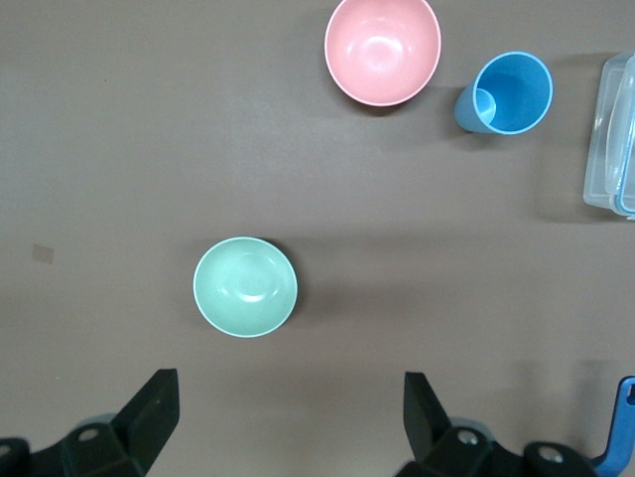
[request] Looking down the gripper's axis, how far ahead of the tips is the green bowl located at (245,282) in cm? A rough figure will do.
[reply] Approximately 38 cm.
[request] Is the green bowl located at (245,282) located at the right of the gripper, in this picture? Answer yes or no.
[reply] No.
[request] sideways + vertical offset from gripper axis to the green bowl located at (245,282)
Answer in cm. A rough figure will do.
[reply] 9 cm to the left and 4 cm down.
